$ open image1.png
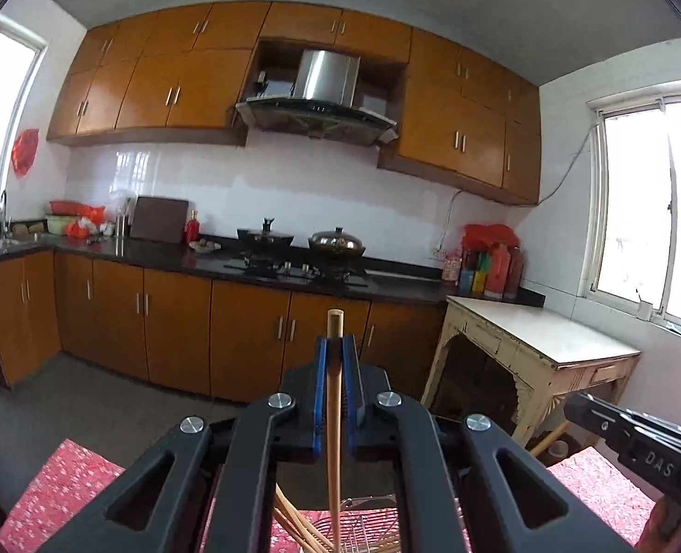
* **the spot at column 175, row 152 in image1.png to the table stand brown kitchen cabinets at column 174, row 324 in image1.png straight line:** 1.2 metres
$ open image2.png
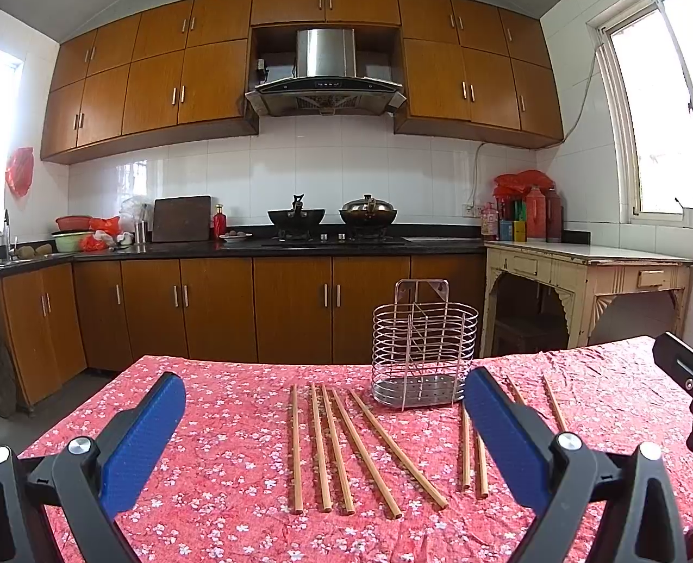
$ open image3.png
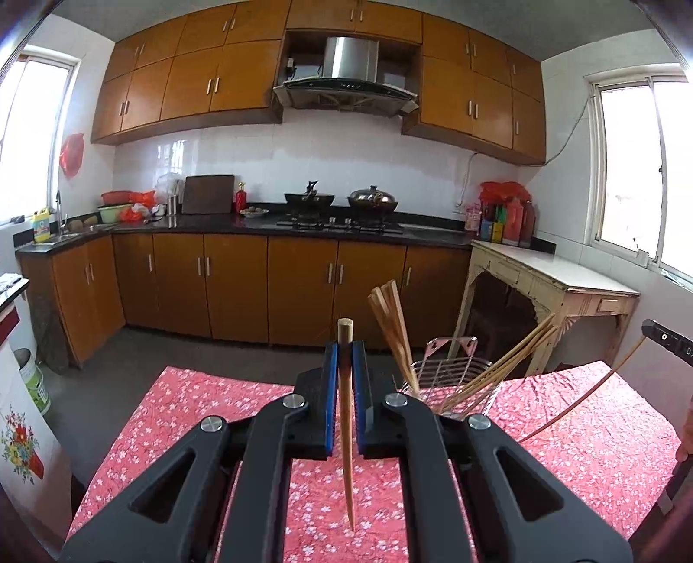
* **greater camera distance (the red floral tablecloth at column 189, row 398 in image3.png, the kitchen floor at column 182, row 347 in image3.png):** the kitchen floor
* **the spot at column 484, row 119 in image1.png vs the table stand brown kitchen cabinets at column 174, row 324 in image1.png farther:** the spot at column 484, row 119 in image1.png
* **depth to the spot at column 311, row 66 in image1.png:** 1.3 metres
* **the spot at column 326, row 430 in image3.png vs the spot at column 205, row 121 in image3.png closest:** the spot at column 326, row 430 in image3.png
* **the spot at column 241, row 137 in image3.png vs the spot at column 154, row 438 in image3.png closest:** the spot at column 154, row 438 in image3.png
